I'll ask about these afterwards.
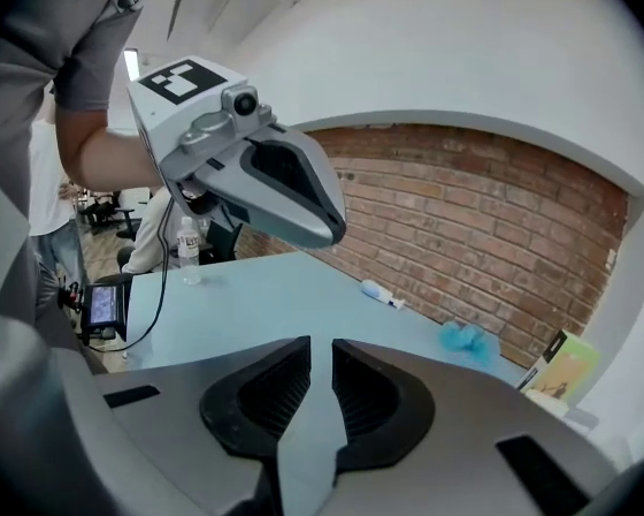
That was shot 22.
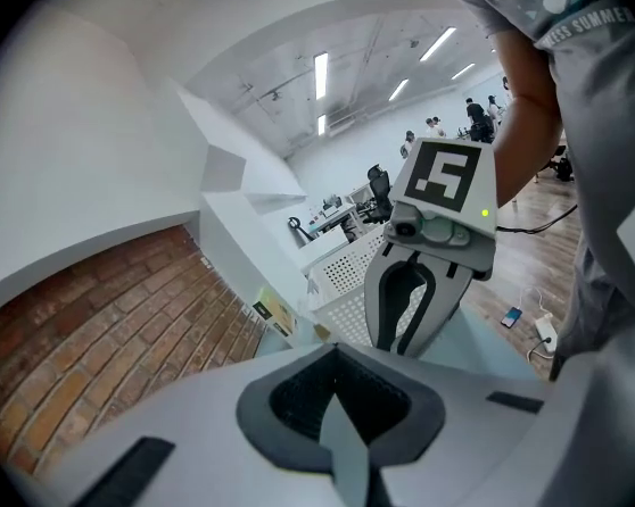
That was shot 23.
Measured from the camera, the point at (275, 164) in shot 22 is 125mm away.
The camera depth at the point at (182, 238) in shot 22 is 409mm.
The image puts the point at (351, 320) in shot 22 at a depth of 489mm.
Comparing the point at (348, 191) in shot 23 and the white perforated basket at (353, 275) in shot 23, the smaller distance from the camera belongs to the white perforated basket at (353, 275) in shot 23.
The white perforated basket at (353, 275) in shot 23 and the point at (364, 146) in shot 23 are 4632mm apart.
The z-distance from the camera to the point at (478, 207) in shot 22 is 415mm.
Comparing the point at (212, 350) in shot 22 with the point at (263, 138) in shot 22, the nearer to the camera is the point at (263, 138) in shot 22.
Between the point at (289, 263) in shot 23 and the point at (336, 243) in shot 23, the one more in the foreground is the point at (289, 263) in shot 23.
